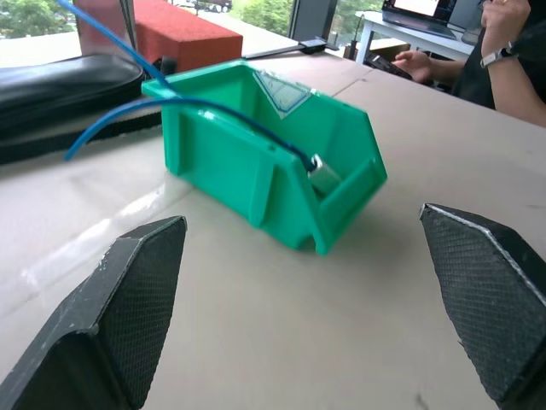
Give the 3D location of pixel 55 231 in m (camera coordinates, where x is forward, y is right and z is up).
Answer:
(0.230, -0.150, -0.018)

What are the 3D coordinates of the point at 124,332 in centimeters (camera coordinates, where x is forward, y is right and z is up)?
(6.4, -2.8, -2.5)

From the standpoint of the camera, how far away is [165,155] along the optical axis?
0.301 metres

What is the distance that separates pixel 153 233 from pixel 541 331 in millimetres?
80

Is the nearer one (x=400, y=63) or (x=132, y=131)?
(x=132, y=131)

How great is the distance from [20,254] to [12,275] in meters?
0.016

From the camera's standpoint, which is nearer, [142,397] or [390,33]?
[142,397]

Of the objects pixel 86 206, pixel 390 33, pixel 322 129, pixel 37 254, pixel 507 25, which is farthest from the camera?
pixel 390 33

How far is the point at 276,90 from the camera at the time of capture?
1.056ft

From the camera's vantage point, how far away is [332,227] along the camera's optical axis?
0.242 metres

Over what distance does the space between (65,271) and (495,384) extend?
0.224 m

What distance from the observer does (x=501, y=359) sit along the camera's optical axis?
67mm

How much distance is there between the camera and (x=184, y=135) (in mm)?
271

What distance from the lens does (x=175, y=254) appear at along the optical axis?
0.091 metres

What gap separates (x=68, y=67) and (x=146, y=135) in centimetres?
10.5

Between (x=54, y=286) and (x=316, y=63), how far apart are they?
1.921 ft

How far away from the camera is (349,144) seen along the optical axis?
302 millimetres

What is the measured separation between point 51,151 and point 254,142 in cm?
19.8

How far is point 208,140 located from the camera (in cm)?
25.3

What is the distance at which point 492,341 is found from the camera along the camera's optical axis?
7.0 cm

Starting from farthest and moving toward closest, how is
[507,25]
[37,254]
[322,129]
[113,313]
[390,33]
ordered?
1. [390,33]
2. [507,25]
3. [322,129]
4. [37,254]
5. [113,313]

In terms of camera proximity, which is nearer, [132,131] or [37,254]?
[37,254]

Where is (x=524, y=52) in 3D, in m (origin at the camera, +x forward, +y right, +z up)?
(0.673, 0.508, 0.309)
